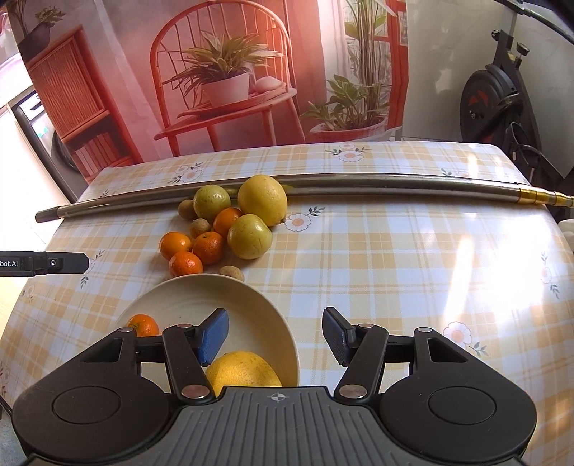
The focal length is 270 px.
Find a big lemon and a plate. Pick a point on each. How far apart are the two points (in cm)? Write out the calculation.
Big lemon: pixel (262, 196), depth ≈ 28.7 cm
Plate: pixel (188, 298), depth ≈ 26.1 cm
Gap in the image plane ≈ 13.0 cm
Depth gap = 28.7 - 26.1 = 2.6 cm
Distance = sqrt(gap in the image plane^2 + depth gap^2) = sqrt(13.0^2 + 2.6^2) = 13.3 cm
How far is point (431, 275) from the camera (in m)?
0.239
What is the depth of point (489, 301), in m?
0.204
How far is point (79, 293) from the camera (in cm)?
30.9
